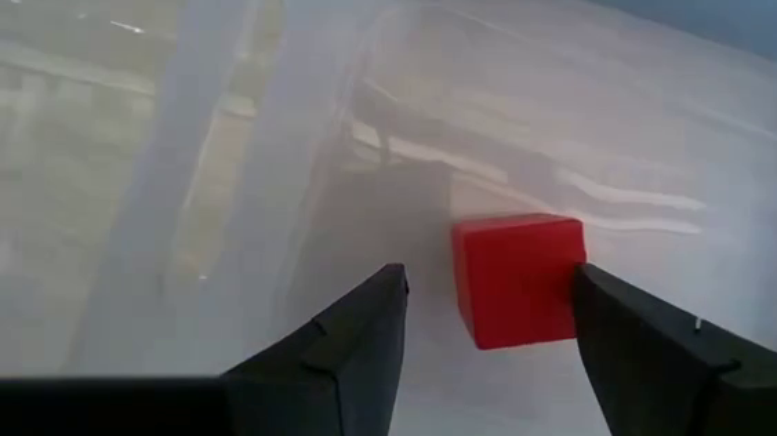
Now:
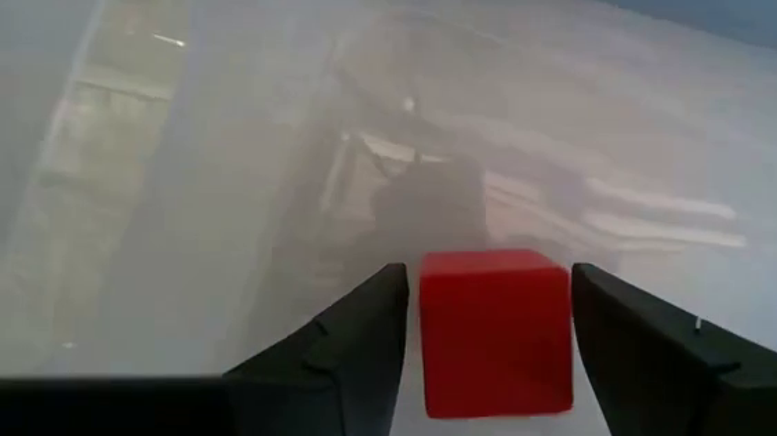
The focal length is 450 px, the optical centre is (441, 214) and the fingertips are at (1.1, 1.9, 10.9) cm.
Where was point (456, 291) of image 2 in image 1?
[492, 244]
